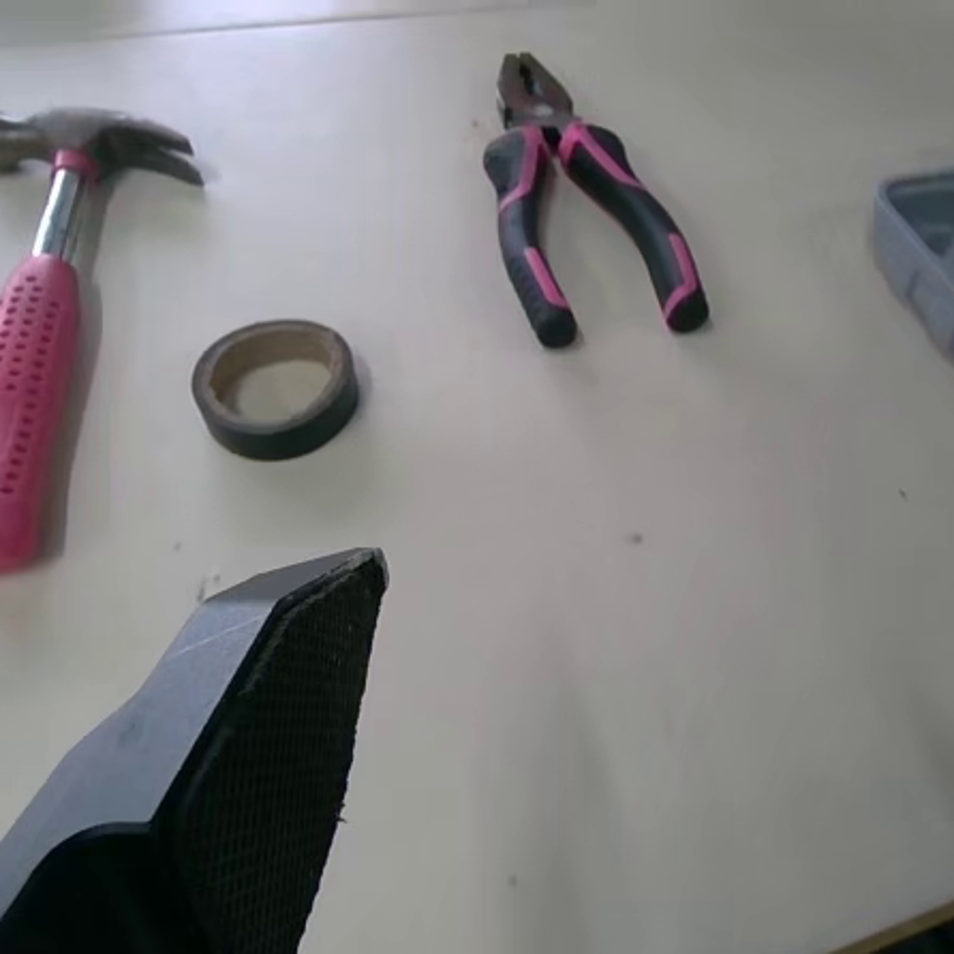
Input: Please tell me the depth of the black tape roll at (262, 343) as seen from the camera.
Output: 23.6 cm
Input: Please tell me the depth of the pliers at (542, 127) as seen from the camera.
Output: 30.0 cm
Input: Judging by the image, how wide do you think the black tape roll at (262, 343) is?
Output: 4.1 cm
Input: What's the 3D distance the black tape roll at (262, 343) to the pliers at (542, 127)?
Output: 13.3 cm
